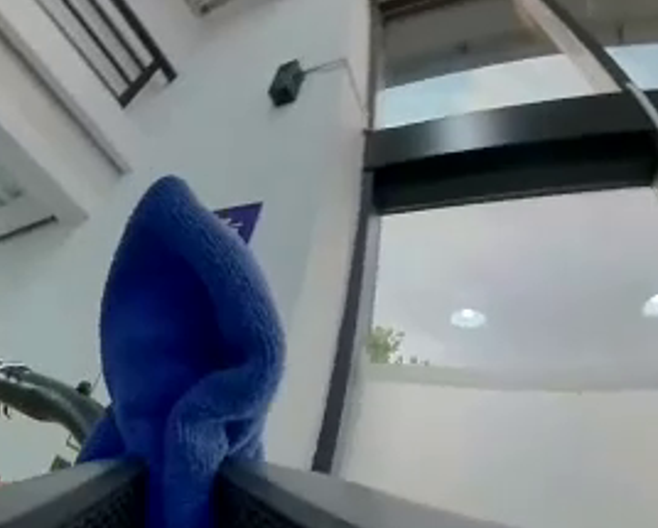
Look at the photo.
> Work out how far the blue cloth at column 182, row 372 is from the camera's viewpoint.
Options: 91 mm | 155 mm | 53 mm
91 mm
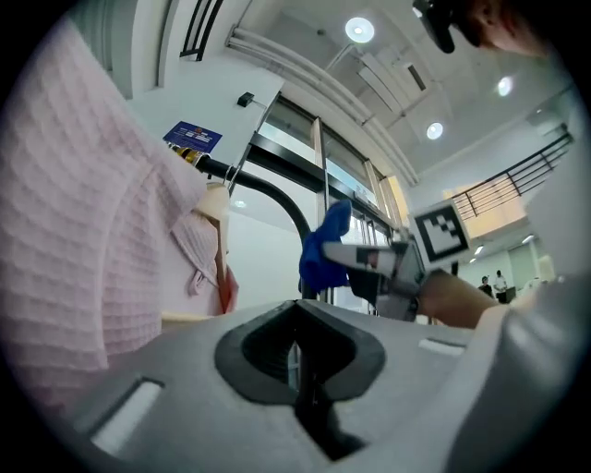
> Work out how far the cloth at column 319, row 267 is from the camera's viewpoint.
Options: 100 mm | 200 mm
200 mm
